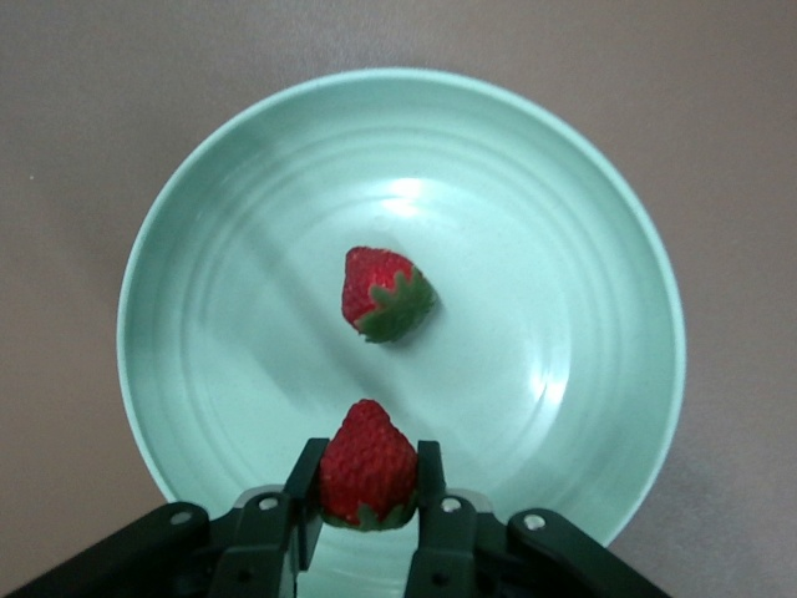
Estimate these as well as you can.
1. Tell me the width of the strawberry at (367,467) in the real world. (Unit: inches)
It's about 1.1 inches across.
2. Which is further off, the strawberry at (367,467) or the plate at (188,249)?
The plate, by depth.
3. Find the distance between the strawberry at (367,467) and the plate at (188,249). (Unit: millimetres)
Just about 105 millimetres.
